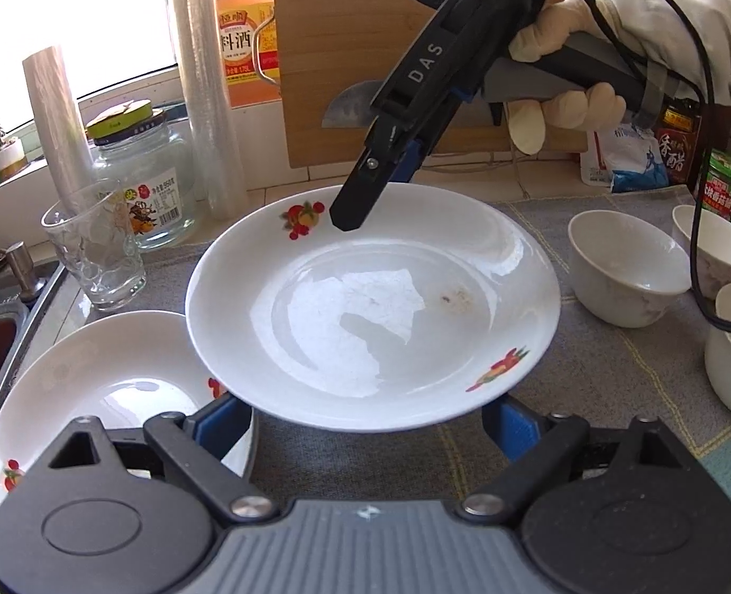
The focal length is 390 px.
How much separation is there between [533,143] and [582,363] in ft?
0.475

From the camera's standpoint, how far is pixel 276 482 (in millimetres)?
183

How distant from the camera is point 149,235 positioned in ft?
1.183

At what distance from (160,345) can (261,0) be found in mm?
374

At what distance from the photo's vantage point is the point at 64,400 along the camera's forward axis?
0.656 feet

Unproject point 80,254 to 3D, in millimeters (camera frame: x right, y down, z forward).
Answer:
(-229, -34, 255)

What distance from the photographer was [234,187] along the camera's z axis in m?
0.404

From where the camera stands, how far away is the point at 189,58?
0.303 meters

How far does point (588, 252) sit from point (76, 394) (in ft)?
1.305

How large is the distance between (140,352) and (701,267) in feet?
1.450

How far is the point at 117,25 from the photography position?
40.3 centimetres

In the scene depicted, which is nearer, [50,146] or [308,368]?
[308,368]

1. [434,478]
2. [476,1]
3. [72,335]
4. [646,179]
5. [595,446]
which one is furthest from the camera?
[646,179]

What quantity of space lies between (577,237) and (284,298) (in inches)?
8.87

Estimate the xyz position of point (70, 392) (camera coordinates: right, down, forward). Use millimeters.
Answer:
(-199, 64, 205)

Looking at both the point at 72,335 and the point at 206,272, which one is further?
the point at 72,335

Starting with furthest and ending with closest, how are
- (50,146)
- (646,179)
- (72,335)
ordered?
1. (646,179)
2. (50,146)
3. (72,335)

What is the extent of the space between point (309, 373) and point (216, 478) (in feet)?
0.300

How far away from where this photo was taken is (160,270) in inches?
13.40

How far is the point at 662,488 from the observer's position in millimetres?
53

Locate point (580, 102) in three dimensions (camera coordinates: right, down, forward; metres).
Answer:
(0.116, -0.105, 0.171)

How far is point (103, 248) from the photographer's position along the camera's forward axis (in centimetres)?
26.6

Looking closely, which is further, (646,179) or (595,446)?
(646,179)
